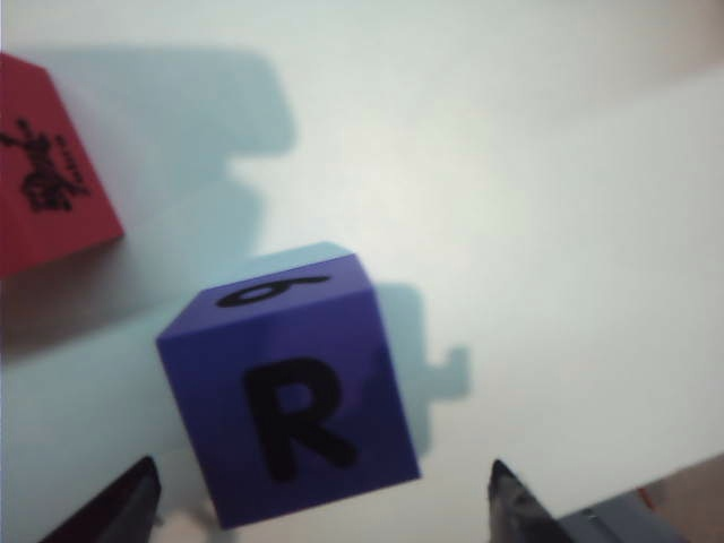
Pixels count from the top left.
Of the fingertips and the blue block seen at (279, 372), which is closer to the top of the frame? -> The blue block seen at (279, 372).
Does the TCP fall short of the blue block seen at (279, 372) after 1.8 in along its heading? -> No.
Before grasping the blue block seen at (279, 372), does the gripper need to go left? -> Yes.
